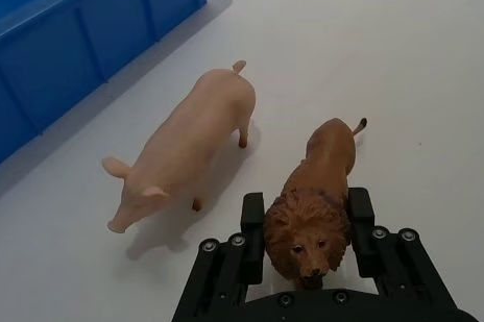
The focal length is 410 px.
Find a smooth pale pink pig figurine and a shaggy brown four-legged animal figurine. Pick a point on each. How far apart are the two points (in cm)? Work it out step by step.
Smooth pale pink pig figurine: pixel (174, 159), depth ≈ 17.1 cm
Shaggy brown four-legged animal figurine: pixel (307, 224), depth ≈ 15.0 cm
Offset across the image ≈ 5.8 cm
Depth offset = 17.1 − 15.0 = 2.1 cm
Total distance = √(offset across the image² + depth offset²) = √(5.8² + 2.1²) = 6.2 cm
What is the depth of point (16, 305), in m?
0.168
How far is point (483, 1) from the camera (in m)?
0.368
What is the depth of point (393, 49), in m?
0.307
